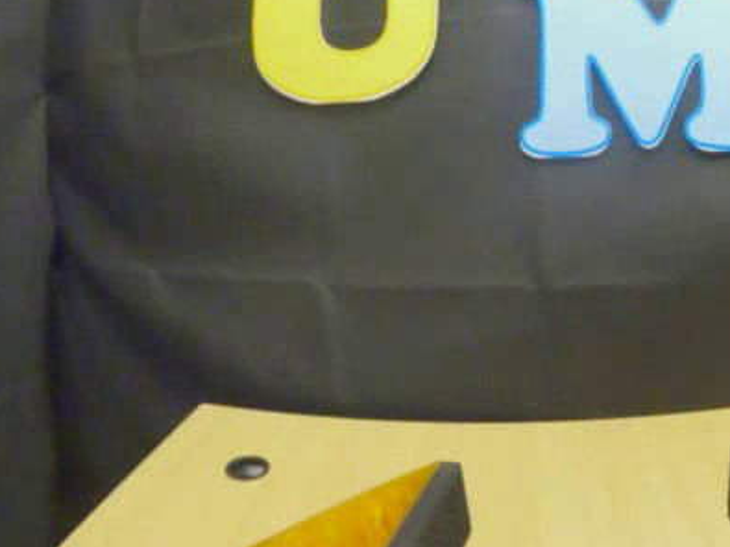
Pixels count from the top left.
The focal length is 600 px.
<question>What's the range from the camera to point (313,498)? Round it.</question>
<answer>I'd say 70 cm.</answer>
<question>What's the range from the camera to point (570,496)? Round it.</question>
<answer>I'd say 63 cm.</answer>
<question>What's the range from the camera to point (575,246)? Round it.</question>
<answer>I'd say 78 cm.</answer>
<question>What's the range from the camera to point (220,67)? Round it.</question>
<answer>I'd say 89 cm.</answer>
